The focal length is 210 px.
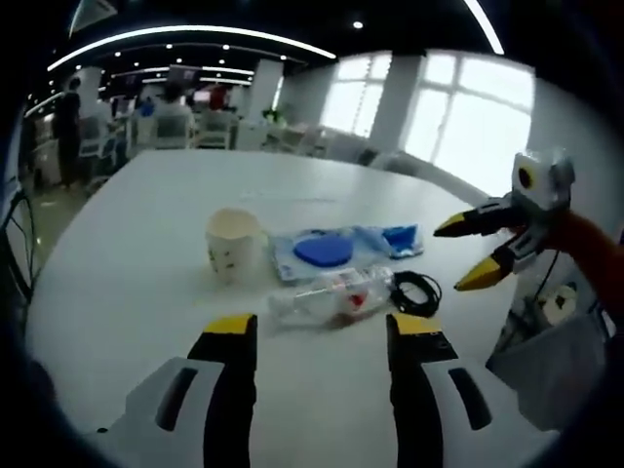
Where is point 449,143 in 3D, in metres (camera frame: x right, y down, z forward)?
(1.613, -1.046, 2.054)

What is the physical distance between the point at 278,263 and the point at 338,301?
111 mm

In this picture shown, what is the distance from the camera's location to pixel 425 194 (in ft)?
3.920

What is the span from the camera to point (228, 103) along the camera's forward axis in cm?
470.0

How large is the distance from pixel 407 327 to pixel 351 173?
3.474 feet

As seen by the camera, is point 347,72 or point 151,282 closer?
point 151,282

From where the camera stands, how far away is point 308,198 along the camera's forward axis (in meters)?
0.587

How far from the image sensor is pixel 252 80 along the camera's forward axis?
172.91 inches

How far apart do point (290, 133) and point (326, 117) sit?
1.589 m

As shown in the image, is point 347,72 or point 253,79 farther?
point 253,79

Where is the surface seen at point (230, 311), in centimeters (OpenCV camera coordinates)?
(-10.7, 10.0, 21.6)

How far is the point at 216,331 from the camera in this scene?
0.079 m

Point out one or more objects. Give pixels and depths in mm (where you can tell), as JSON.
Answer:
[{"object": "chair", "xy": [550, 370]}, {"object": "small blue packet", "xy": [401, 238], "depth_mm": 459}, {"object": "clear plastic bottle", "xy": [331, 295]}, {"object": "black cable coil", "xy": [415, 292]}, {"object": "paper cup", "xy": [232, 241], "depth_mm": 216}, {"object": "white round table", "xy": [136, 262]}]

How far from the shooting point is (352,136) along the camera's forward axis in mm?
2686

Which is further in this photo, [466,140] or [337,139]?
[337,139]

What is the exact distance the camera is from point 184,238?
30.0 cm

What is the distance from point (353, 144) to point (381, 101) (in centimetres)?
107.4

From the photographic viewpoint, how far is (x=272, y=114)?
2990 millimetres
